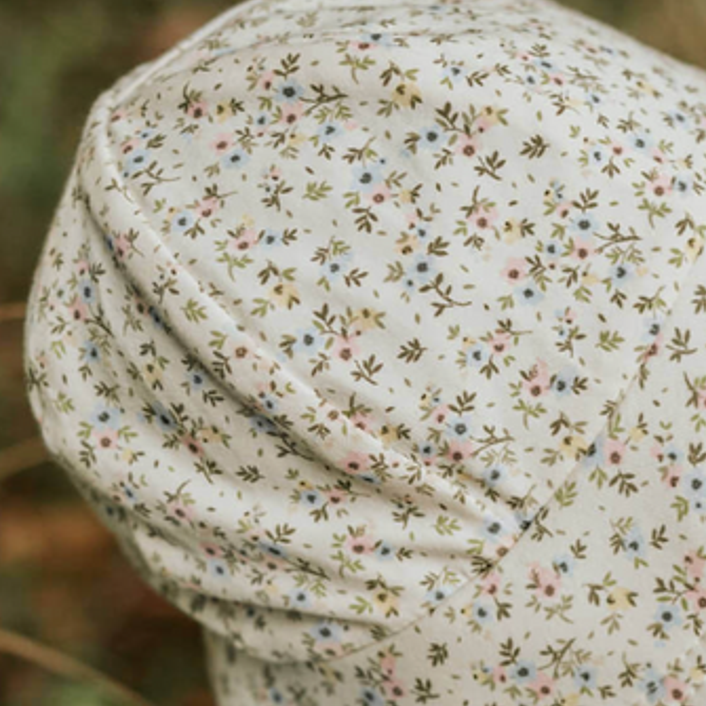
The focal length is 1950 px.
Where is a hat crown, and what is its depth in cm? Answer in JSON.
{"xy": [384, 281], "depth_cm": 43.3}
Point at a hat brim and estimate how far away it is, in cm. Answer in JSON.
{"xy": [681, 527], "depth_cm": 44.6}
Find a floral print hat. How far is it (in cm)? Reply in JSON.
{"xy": [498, 393], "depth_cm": 43.9}
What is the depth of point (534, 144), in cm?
43.4
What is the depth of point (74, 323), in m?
0.460
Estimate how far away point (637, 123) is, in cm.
44.5
